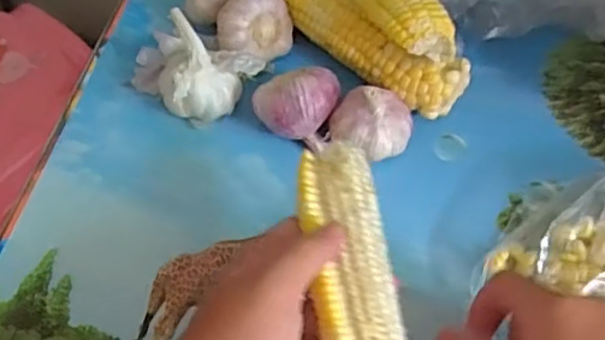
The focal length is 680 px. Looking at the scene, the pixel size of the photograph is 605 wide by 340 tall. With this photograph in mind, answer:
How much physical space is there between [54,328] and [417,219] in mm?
237

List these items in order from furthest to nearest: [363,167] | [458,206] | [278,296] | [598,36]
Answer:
[598,36] → [458,206] → [363,167] → [278,296]

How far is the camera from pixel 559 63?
1.716ft

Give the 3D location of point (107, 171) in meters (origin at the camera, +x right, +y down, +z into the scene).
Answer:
(-0.134, 0.000, 0.459)

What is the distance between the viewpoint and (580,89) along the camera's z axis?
0.51m

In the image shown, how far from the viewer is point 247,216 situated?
444 millimetres

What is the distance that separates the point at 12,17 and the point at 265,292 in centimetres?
75.7

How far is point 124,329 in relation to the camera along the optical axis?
1.305 feet

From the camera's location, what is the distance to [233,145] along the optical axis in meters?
0.47

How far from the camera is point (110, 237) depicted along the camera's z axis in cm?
43.0

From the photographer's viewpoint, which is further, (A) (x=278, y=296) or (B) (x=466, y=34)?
(B) (x=466, y=34)

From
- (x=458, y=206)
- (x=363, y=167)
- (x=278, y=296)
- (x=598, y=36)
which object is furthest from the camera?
(x=598, y=36)

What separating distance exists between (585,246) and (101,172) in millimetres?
308

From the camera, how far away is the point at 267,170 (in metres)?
0.46

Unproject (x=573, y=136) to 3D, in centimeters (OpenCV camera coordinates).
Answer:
(17.9, -2.2, 48.7)

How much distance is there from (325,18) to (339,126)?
0.09 meters

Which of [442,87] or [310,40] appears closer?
[442,87]

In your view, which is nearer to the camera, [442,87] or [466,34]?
[442,87]

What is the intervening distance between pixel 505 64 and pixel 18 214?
14.11 inches

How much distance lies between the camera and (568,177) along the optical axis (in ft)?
1.54

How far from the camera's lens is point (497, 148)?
0.48 metres

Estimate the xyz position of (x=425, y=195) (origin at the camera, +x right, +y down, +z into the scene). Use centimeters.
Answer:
(7.9, 1.7, 45.8)

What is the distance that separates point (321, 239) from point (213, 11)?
23.0 centimetres
